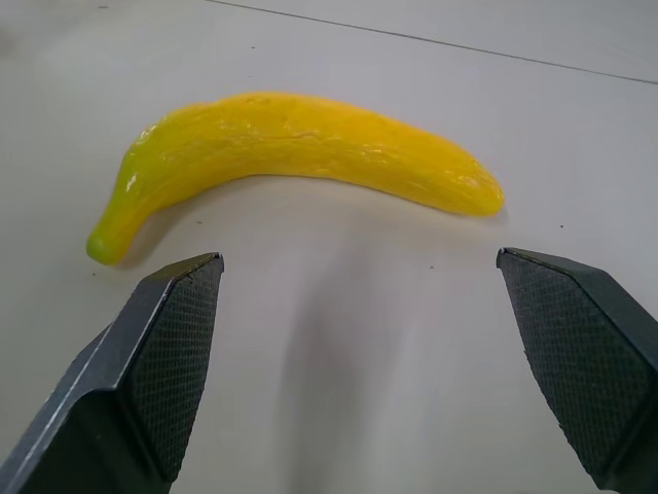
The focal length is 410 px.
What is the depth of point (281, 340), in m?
0.133
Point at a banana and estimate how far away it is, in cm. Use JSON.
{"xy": [207, 144], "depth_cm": 15.3}
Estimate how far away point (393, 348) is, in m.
0.134
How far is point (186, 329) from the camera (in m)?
0.075
